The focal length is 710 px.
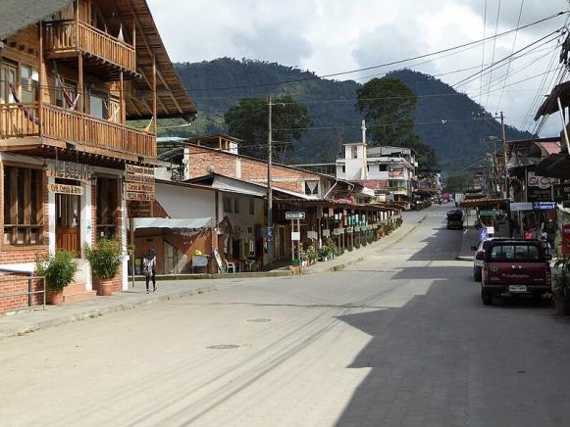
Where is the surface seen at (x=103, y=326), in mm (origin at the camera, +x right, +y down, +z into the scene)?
(-4312, 2692, 16877)

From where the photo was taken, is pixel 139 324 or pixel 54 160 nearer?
pixel 139 324

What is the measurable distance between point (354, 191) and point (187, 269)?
116 ft

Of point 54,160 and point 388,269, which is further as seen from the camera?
point 388,269

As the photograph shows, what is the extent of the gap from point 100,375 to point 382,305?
11045mm

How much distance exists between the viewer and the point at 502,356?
11.3 m

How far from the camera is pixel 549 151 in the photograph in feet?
162

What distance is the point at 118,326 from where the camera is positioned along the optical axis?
1674 cm

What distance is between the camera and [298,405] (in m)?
8.04

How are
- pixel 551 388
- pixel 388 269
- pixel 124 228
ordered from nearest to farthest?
pixel 551 388
pixel 124 228
pixel 388 269

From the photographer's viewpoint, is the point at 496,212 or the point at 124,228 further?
the point at 496,212

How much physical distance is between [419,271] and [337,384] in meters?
27.3

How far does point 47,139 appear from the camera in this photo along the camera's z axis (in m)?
19.4

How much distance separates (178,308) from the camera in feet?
69.8

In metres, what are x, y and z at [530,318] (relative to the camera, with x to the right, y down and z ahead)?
(5.78, 2.48, 16.80)

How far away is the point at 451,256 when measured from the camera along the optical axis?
1967 inches

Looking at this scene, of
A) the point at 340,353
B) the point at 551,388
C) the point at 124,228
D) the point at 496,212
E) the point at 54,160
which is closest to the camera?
the point at 551,388

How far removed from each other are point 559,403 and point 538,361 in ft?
9.63

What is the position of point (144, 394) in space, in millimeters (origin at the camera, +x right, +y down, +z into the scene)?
(-1756, 2265, 8899)

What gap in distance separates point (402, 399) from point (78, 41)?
16819 millimetres

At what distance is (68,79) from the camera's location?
23.4m

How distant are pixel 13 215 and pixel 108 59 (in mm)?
6290

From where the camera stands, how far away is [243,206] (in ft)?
147
